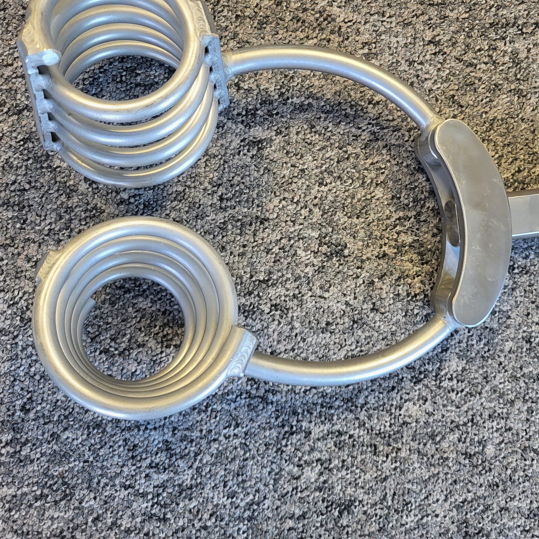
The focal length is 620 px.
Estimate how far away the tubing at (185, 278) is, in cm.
38.3
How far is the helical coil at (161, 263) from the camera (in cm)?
38.3
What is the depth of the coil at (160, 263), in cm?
38.3
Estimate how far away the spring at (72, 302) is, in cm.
38.3
